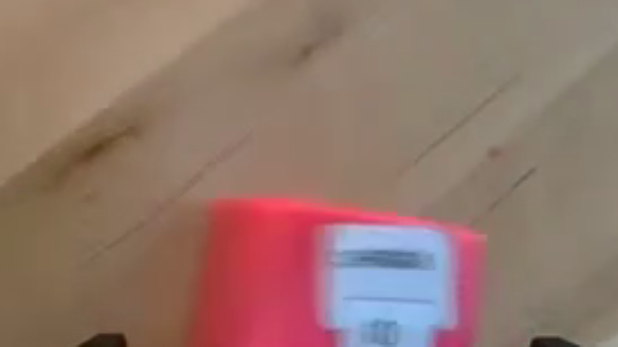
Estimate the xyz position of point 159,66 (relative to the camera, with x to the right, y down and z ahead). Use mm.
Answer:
(-22, -15, 106)

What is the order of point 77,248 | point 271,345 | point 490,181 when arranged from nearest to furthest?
1. point 271,345
2. point 77,248
3. point 490,181

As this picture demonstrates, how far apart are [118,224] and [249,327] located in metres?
0.03

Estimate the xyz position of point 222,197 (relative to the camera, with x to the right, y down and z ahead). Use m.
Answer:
(-0.013, 0.004, 0.109)

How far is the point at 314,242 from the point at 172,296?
34 millimetres

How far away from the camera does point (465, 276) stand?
3.35 inches

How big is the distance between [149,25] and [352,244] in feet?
0.15

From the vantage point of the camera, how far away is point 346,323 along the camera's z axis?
81 mm

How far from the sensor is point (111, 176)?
0.338ft

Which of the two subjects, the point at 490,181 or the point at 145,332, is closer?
the point at 145,332

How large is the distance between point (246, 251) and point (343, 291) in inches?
0.49

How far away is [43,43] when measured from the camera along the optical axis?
0.10m

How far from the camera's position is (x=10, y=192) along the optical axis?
0.10 meters

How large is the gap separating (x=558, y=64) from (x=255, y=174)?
0.188ft

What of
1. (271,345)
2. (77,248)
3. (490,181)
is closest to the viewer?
(271,345)

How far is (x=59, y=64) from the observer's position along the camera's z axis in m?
0.10

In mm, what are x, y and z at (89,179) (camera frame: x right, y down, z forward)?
(-31, 1, 102)

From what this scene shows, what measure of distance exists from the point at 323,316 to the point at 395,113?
48 millimetres

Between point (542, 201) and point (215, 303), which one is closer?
point (215, 303)

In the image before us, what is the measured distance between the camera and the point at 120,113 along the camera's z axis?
10.4 centimetres

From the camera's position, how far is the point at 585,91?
132mm

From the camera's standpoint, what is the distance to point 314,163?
114 millimetres
